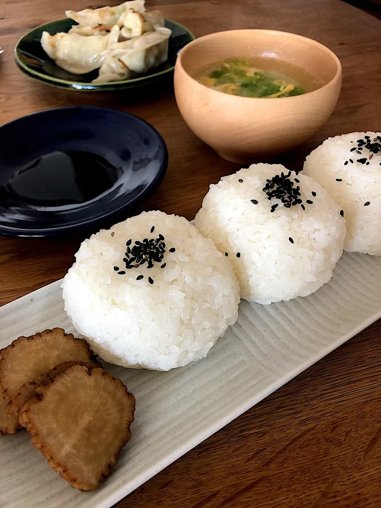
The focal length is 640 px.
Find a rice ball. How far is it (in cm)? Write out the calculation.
Location: (150, 292)
Edges: (62, 286), (239, 299)
Size in the image = sqrt((239 - 62)**2 + (299 - 286)**2) = 177 px
True size ~ 9.3 cm
Depth = focal length * true size / size in the image = 640 * 9.3 / 177 = 33.6 cm
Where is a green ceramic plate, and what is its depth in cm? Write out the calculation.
Location: (81, 81)
Edges: (14, 60), (174, 60)
Size in the image = 174 - 14 = 160 px
True size ~ 13.1 cm
Depth = focal length * true size / size in the image = 640 * 13.1 / 160 = 52.4 cm
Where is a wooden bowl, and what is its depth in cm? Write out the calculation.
Location: (247, 113)
Edges: (176, 99), (339, 89)
Size in the image = sqrt((339 - 176)**2 + (99 - 89)**2) = 163 px
True size ~ 10.8 cm
Depth = focal length * true size / size in the image = 640 * 10.8 / 163 = 42.4 cm
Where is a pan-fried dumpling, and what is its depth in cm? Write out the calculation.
Location: (79, 49)
Edges: (45, 51), (116, 42)
Size in the image = sqrt((116 - 45)**2 + (51 - 42)**2) = 72 px
True size ~ 5.9 cm
Depth = focal length * true size / size in the image = 640 * 5.9 / 72 = 52.4 cm
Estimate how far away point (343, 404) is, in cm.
33.0
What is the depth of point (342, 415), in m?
0.326
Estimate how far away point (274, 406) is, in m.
0.330
